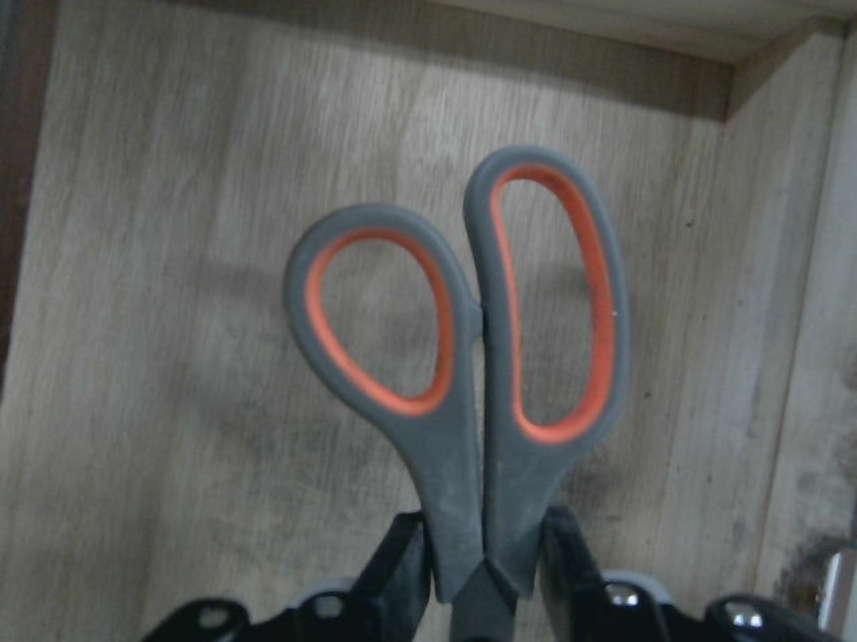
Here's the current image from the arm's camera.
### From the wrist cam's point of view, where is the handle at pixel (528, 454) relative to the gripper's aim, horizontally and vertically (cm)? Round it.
right by 1, up by 3

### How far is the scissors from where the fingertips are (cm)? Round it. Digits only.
2

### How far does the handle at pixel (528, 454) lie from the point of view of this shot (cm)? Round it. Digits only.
14

